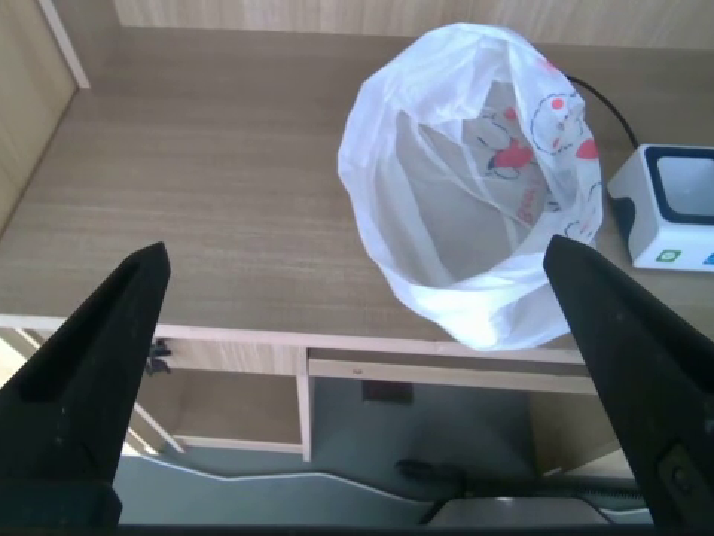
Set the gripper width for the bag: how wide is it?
9.5 in
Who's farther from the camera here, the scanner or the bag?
The bag
